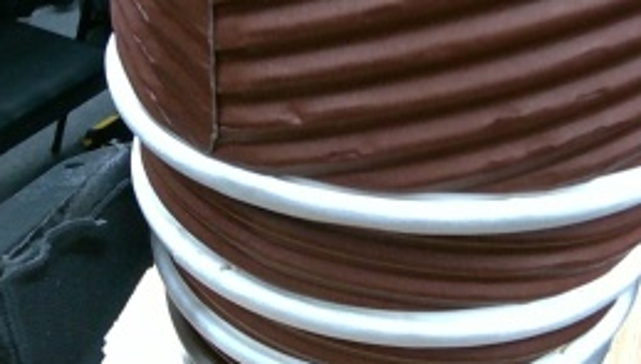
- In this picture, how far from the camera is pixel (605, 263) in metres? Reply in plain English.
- The depth is 0.058 m.
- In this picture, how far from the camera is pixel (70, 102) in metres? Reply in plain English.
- The depth is 1.133 m.
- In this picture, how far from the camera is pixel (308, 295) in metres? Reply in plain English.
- The depth is 0.059 m.
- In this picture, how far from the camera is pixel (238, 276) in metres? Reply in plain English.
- The depth is 0.062 m.
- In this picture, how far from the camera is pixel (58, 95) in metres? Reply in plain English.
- The depth is 1.106 m.
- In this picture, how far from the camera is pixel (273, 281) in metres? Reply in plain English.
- The depth is 0.060 m.
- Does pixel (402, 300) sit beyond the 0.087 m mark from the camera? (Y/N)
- N.
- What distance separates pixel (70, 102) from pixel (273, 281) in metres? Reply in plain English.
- My estimate is 1.198 m.
